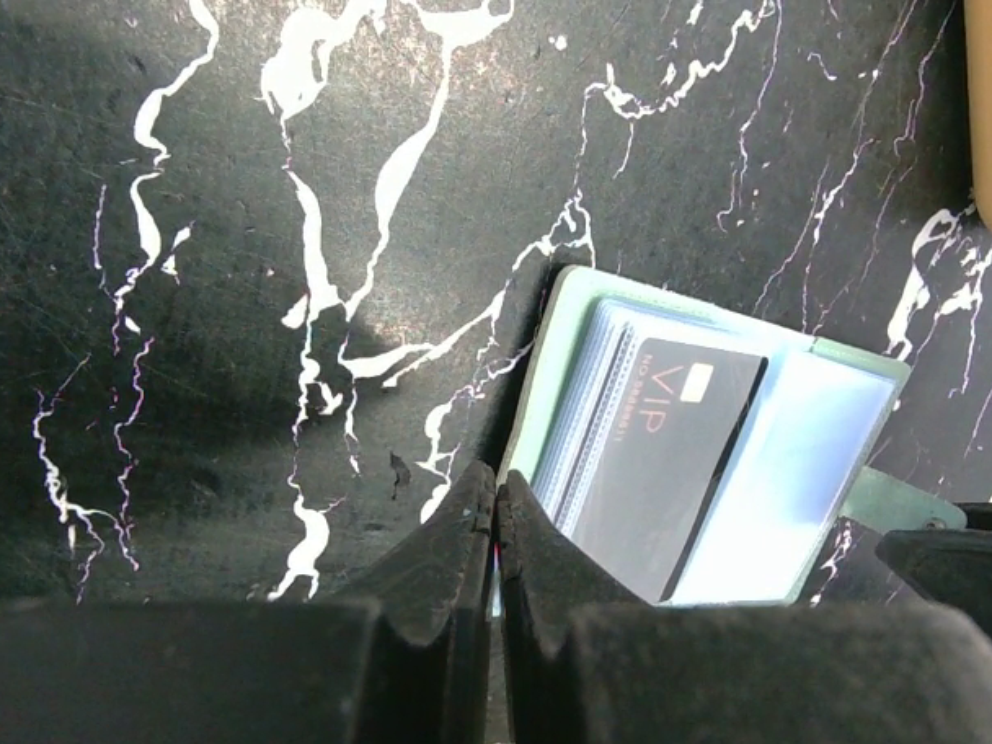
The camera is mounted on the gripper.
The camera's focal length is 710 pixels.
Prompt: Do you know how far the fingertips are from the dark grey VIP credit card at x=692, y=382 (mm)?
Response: 72 millimeters

